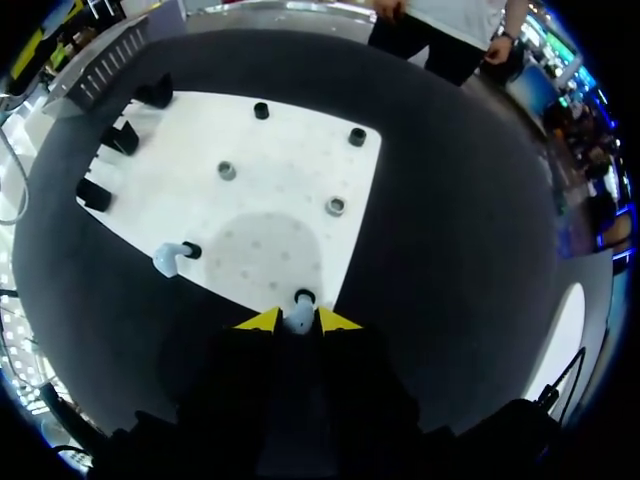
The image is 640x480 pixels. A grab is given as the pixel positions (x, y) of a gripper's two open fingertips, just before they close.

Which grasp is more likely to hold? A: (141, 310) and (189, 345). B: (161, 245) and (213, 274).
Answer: B

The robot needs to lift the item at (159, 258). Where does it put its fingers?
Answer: [[170, 228], [199, 296]]

